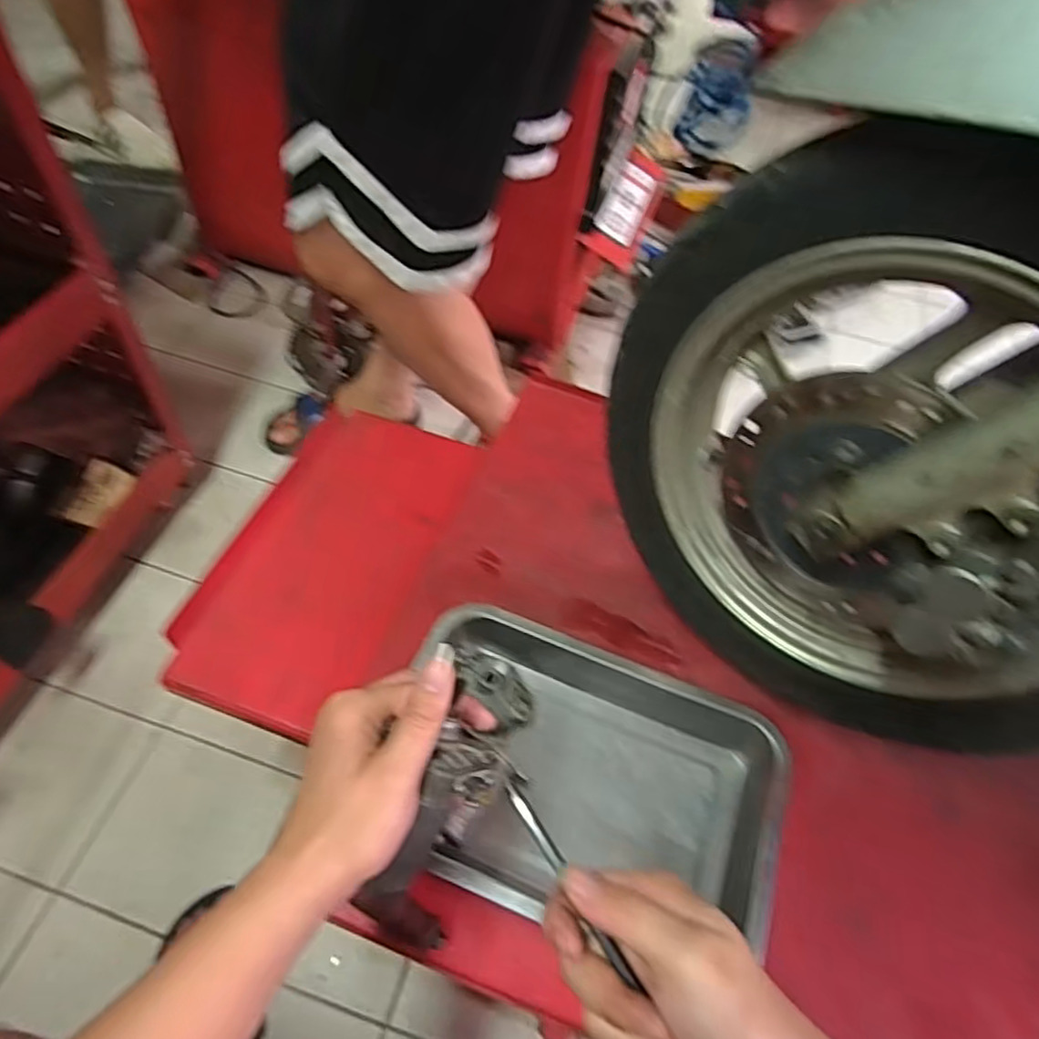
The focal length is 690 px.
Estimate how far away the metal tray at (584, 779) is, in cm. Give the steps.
Endpoints: (432, 853), (779, 853)
Real span ≈ 28.0 cm
Span in pixels = 779 - 432 = 347 px
Depth = focal length * real span / span in pixels = 690 * 28.0 / 347 = 55.7 cm
